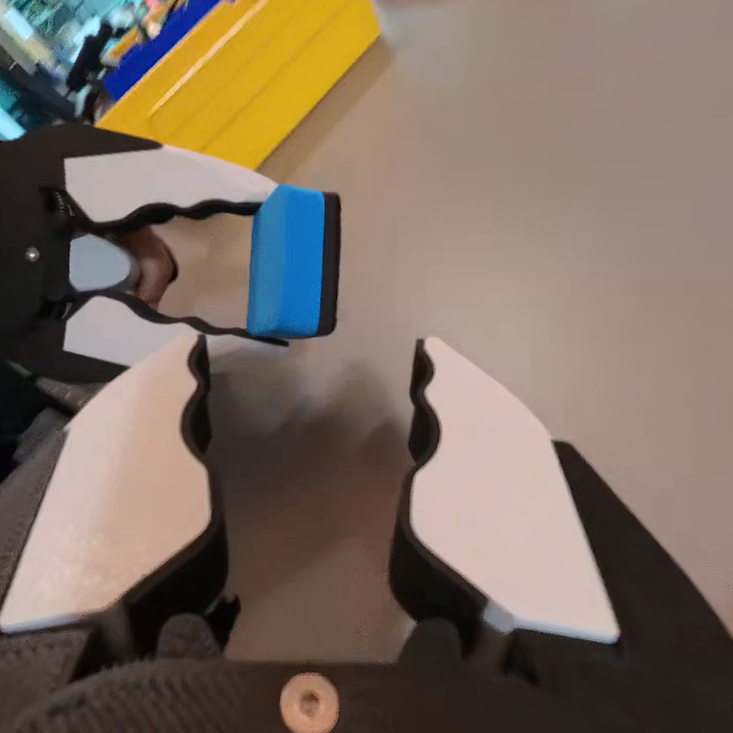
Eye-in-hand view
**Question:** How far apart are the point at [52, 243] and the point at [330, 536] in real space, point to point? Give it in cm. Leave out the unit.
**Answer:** 16.5

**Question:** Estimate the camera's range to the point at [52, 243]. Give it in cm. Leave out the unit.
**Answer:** 18.8

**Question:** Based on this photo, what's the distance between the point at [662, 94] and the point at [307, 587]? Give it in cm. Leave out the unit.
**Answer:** 28.5

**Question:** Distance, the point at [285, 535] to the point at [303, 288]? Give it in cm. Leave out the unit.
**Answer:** 10.8

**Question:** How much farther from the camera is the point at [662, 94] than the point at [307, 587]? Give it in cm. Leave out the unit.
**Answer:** 7.5

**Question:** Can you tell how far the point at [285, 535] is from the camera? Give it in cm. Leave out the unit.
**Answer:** 20.6

